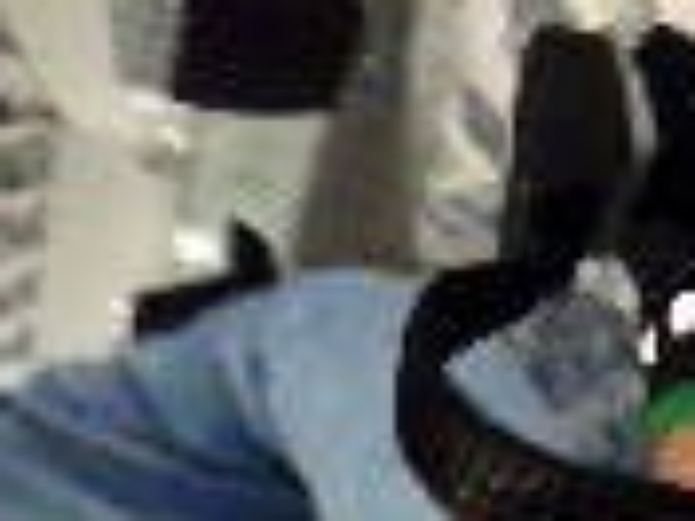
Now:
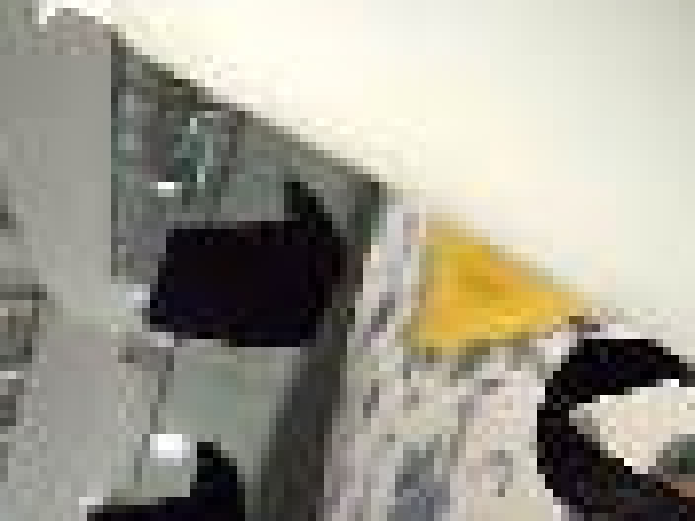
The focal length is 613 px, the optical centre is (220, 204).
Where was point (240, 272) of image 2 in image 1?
[262, 39]
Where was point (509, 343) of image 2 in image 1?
out of view
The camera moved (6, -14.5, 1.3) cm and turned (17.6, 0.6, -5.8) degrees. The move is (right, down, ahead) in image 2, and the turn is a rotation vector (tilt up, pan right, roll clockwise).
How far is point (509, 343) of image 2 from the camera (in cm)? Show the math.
In image 1: out of view, so can't triangulate
Estimated depth ≈ 26.5 cm
